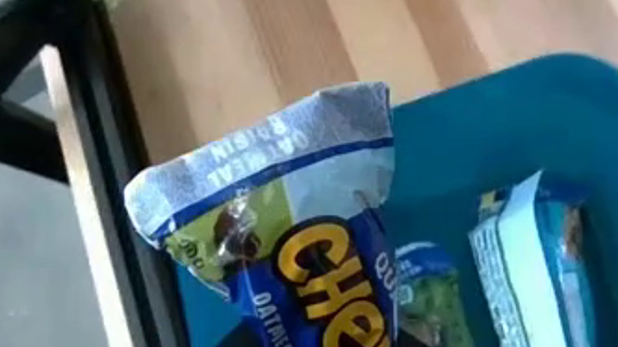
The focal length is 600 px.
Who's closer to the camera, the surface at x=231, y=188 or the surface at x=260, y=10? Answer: The surface at x=231, y=188.
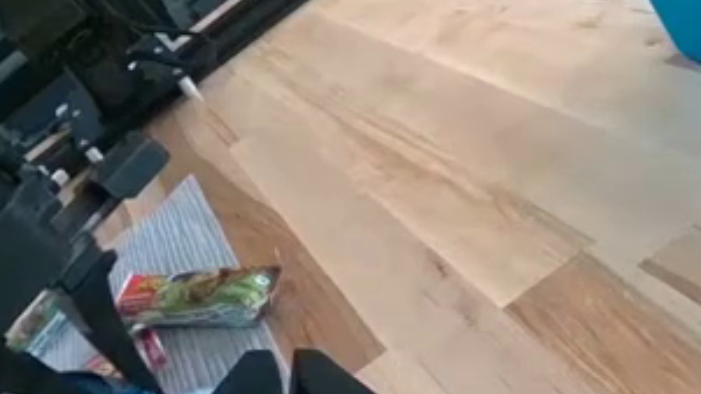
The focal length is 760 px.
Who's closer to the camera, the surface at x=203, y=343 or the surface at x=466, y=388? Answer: The surface at x=466, y=388.
